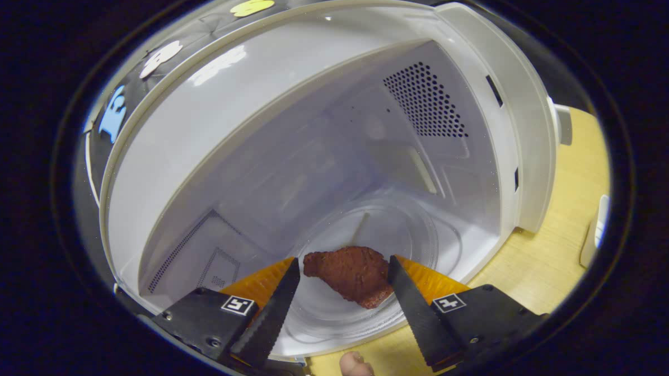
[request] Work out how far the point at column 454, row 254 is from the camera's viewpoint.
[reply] 13.3cm
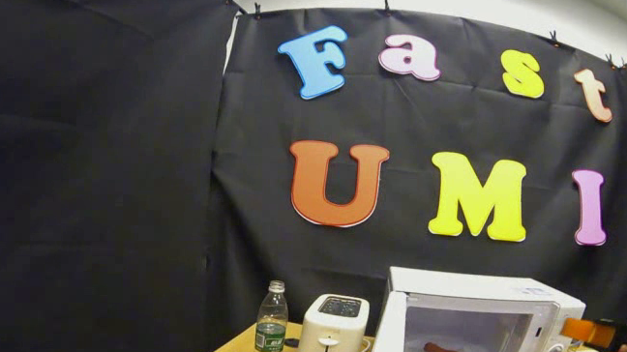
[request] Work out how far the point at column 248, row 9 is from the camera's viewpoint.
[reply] 122.5cm
